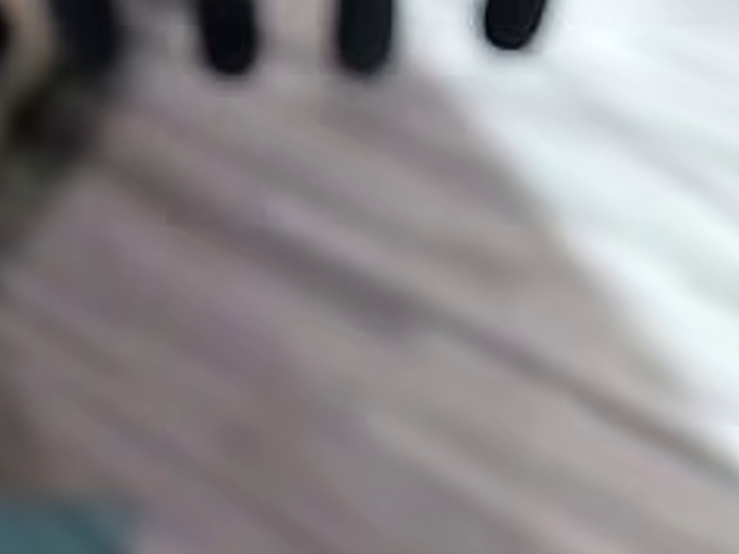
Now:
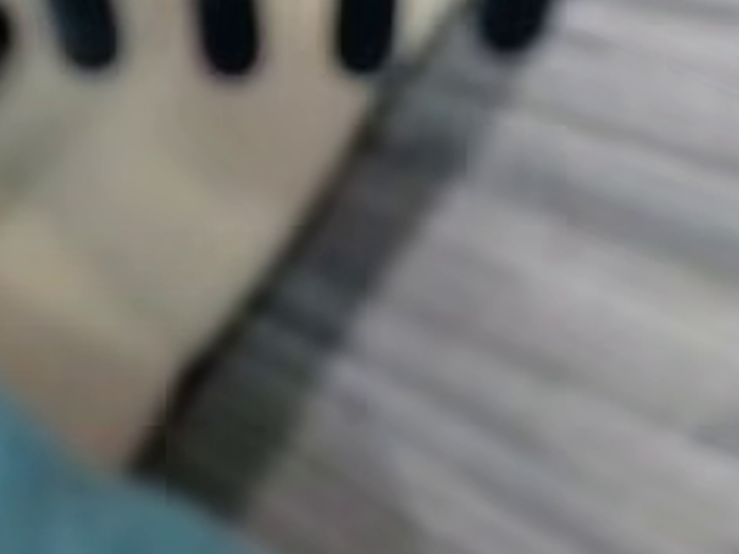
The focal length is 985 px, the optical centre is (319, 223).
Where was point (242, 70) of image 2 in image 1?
on the gripper
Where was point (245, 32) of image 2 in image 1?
on the gripper
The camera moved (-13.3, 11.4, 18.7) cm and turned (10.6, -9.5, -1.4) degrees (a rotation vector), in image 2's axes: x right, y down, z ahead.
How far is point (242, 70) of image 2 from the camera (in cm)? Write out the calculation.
In image 1: it moves with the camera, so can't triangulate
Depth ≈ 15.4 cm
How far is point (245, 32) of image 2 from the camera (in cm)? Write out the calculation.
In image 1: it moves with the camera, so can't triangulate
Depth ≈ 14.8 cm
